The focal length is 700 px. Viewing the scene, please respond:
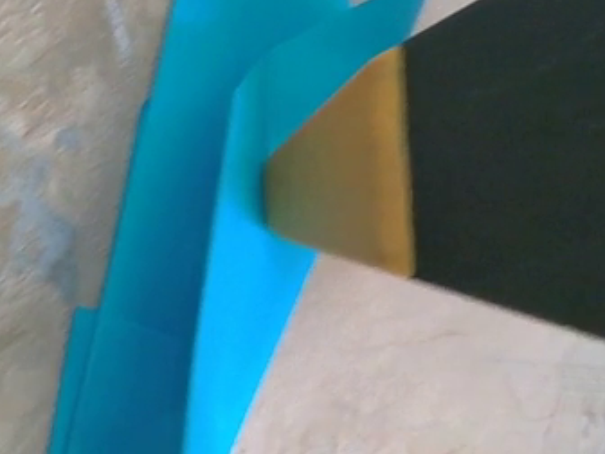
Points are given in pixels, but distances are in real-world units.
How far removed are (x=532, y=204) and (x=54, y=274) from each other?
77mm

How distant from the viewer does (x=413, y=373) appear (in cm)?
23.8

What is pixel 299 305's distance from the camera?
0.182 m

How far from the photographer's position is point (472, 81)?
11.0 cm

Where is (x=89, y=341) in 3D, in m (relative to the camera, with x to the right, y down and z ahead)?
(-0.038, 0.021, 0.122)

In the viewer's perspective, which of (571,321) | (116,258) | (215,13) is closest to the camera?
(571,321)

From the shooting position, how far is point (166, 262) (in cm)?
13.8

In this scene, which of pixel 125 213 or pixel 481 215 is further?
pixel 125 213

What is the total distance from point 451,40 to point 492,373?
22.0 cm

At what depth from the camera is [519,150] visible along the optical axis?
0.107 meters

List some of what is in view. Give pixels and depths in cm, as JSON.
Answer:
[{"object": "paper", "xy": [180, 271], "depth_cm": 14.1}]

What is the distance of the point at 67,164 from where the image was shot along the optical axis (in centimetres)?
12.0

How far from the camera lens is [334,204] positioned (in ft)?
0.407

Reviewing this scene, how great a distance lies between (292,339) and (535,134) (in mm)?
90

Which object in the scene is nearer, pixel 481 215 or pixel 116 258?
pixel 481 215

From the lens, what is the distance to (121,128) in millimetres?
132

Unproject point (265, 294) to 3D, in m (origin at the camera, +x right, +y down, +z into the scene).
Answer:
(-0.008, 0.015, 0.157)

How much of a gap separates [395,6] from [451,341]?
0.125 metres
